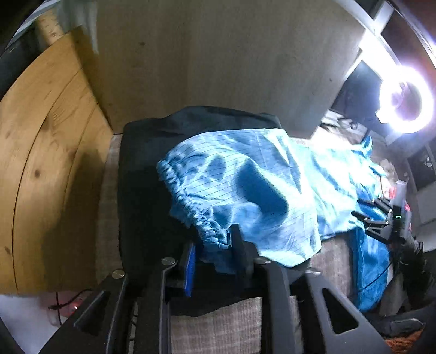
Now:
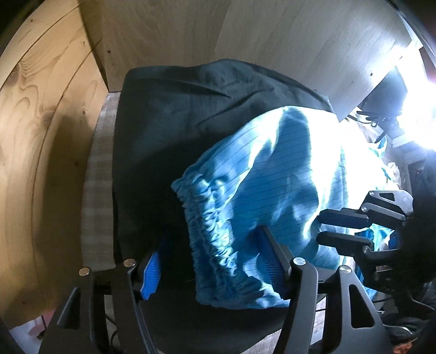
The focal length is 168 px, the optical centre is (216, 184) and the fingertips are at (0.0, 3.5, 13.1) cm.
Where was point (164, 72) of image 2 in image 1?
[148, 122]
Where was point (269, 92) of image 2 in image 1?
[215, 125]
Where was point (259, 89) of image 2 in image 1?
[209, 124]
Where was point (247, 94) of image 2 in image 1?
[199, 129]
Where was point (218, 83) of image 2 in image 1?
[179, 126]
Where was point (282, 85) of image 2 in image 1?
[229, 117]
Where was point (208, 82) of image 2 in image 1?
[172, 126]
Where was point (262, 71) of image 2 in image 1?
[215, 110]
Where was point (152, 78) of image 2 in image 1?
[140, 129]
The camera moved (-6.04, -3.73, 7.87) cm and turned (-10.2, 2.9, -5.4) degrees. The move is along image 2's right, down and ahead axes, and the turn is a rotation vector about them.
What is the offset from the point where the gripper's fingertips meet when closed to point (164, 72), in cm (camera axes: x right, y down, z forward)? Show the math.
Match in image 1: (148, 122)
Lens distortion: too large to triangulate
Depth ≈ 11.3 cm
Right of the camera ≈ -4.4 cm
Down from the camera ≈ -9.5 cm
From the fingertips = (right, down, depth) - fingertips = (-4.4, -9.5, 11.3) - (0.0, 3.5, 13.1) = (-4.4, -13.0, -1.8) cm
Between the fingers? no
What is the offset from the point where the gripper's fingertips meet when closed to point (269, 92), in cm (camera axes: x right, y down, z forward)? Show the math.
Match in image 1: (215, 125)
Lens distortion: too large to triangulate
Depth ≈ 12.5 cm
Right of the camera ≈ 4.6 cm
Down from the camera ≈ -8.1 cm
From the fingertips = (right, down, depth) - fingertips = (4.6, -8.1, 12.5) - (0.0, 3.5, 13.1) = (4.6, -11.6, -0.6) cm
Between the fingers? no
